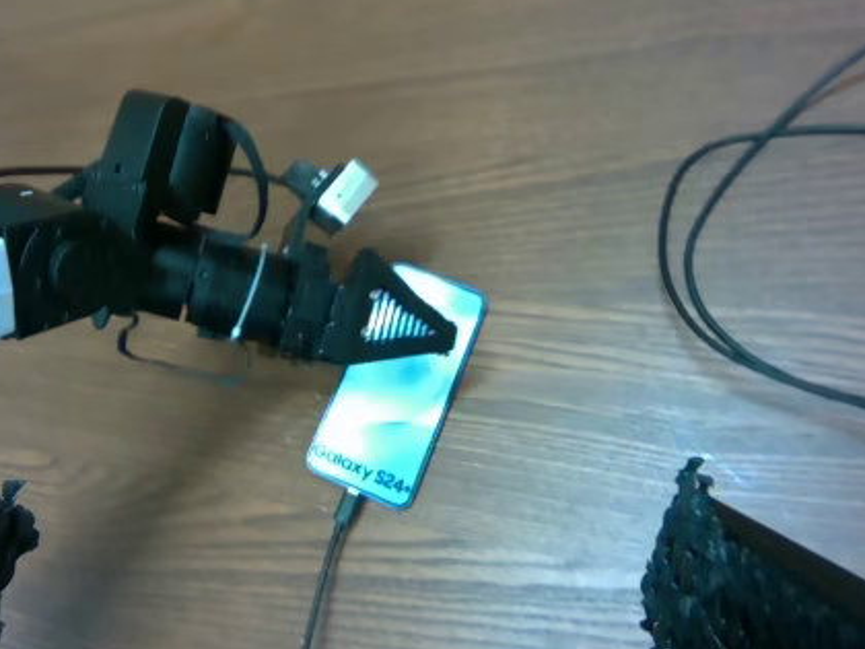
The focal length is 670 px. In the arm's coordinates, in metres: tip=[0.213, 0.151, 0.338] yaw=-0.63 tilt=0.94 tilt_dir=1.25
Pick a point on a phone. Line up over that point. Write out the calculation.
Phone: pixel (379, 427)
Going straight down, the gripper lands at: (574, 578)
Gap right in the picture ≈ -0.115 m
Gap up in the picture ≈ 0.097 m
Picture right, in the arm's axes = (cos(yaw), sin(yaw)) = (cos(-0.63), sin(-0.63)) = (0.808, -0.589)
Picture up, in the arm's axes = (-sin(yaw), cos(yaw)) = (0.589, 0.808)
Move = gap right × picture right + gap up × picture up = -0.115 × (0.808, -0.589) + 0.097 × (0.589, 0.808) = (-0.036, 0.146) m
New position = tip + move = (0.213, 0.151) + (-0.036, 0.146) = (0.177, 0.297) m
Length of the move = √((-0.036)² + 0.146²) = 0.150 m
Lined up already (within 0.02 m)? 0.150 ≥ 0.02, so no
